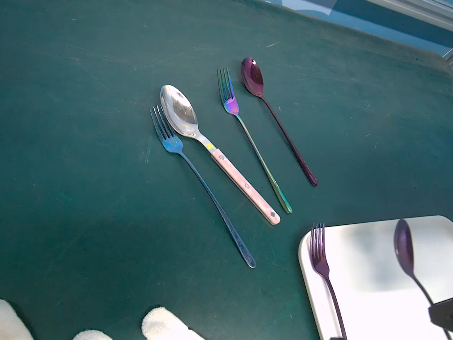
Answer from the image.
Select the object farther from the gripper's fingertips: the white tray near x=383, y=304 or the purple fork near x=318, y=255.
the white tray
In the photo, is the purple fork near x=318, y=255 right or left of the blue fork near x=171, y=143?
right
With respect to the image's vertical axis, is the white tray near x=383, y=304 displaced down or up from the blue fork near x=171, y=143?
down
